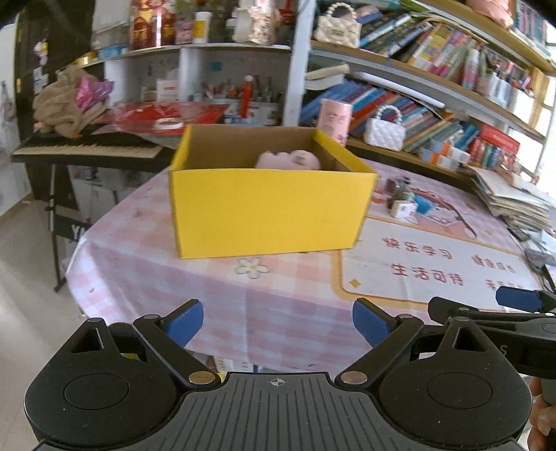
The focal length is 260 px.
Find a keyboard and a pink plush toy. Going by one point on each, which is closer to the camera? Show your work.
Keyboard: pixel (87, 149), depth ≈ 58.1 cm
Pink plush toy: pixel (287, 160), depth ≈ 39.7 cm
Comparison: 39.7 < 58.1
Answer: pink plush toy
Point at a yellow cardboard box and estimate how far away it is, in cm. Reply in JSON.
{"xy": [268, 205], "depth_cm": 28.6}
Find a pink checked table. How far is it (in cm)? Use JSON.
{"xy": [295, 295], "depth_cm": 28.6}
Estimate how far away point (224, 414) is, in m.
0.05
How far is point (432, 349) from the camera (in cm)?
8.1
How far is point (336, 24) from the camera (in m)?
0.53
